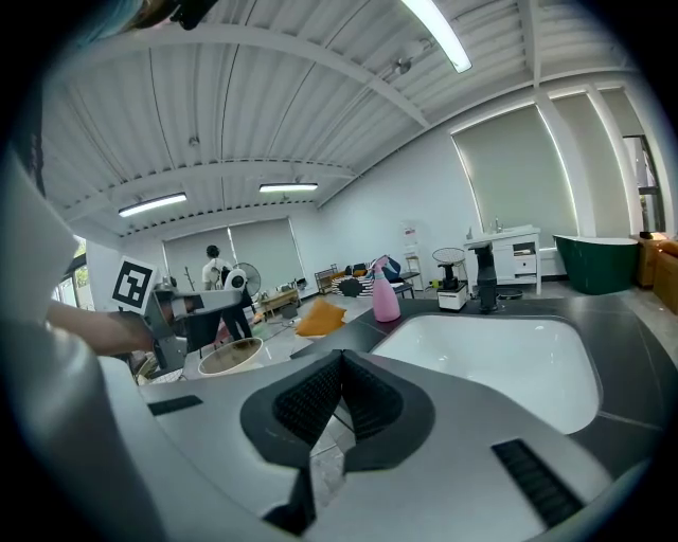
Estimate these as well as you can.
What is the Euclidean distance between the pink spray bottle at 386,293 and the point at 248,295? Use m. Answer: Around 3.99 m.
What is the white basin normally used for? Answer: It is normally used for holding water for washing.
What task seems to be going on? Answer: It may be a cleaning task around the sink, though no cleaning is actually visible yet.
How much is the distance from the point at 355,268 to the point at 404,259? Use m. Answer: Best guess: 1.54 m.
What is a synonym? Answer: A synonym is a word that means the same or nearly the same as another word.
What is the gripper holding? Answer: Nothing
